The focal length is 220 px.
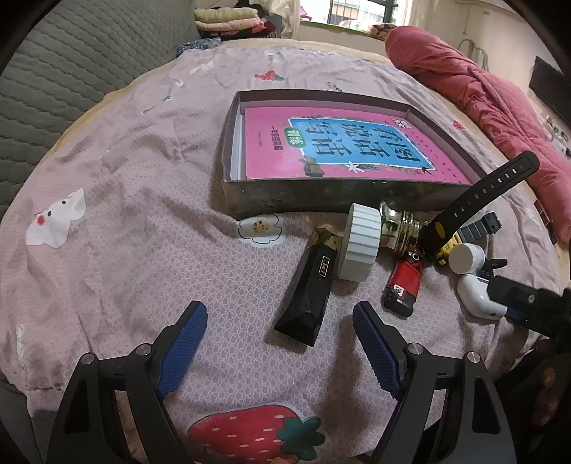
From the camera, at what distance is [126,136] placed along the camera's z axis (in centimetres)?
22.9

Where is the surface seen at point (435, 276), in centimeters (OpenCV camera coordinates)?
(12.7, 2.6, 15.0)

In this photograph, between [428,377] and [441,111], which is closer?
[428,377]

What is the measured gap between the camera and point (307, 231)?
6.42 inches

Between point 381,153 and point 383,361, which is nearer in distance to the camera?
point 383,361

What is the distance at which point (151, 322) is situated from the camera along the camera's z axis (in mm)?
112

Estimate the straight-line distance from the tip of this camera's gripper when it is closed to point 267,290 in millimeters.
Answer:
12

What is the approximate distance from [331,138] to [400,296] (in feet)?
0.627

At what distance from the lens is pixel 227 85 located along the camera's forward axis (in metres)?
0.355

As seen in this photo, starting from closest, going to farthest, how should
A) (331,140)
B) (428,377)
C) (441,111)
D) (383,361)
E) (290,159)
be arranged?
(428,377), (383,361), (290,159), (331,140), (441,111)

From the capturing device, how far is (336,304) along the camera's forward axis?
131 millimetres

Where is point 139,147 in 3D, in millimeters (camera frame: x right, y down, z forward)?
(-180, -123, 215)

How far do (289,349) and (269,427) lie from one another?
50 mm

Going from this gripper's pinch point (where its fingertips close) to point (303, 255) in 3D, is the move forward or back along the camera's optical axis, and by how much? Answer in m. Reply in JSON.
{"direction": "forward", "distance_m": 0.022}

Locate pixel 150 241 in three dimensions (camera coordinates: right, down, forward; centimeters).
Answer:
(-9.5, -0.2, 13.9)

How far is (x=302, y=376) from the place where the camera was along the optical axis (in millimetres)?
103

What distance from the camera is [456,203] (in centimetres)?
11.9

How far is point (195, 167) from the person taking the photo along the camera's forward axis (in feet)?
0.634

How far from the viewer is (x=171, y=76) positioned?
1.330ft

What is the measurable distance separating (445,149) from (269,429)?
1.261ft

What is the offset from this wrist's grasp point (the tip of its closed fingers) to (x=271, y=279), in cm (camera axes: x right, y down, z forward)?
(-0.7, -1.3, 0.9)

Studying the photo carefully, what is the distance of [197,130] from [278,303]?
237mm

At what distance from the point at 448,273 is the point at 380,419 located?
0.131 metres

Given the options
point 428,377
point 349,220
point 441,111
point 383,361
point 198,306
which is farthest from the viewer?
point 441,111

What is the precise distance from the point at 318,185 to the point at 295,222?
0.032 metres

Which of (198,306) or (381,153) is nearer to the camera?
(198,306)

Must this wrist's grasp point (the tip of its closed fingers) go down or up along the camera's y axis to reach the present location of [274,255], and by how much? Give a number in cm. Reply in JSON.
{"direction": "up", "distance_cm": 2.8}
